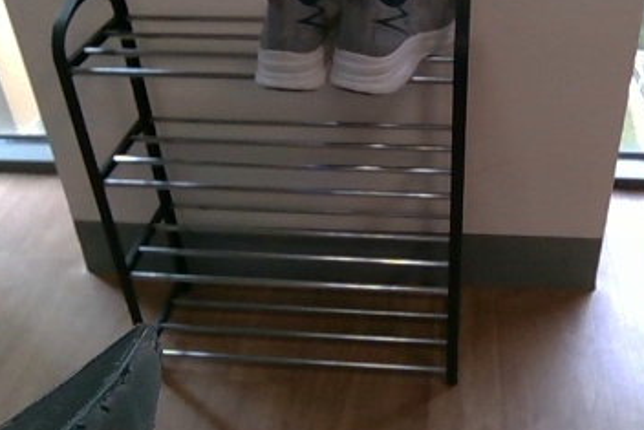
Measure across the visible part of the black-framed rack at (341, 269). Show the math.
Real span ≈ 51.6 cm
Opposite edges: (90, 181), (463, 185)
Apparent span = √((463 - 90)² + (185 - 181)²) = 373 px
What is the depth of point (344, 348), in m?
1.128
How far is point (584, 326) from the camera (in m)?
1.175
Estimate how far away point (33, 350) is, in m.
1.136
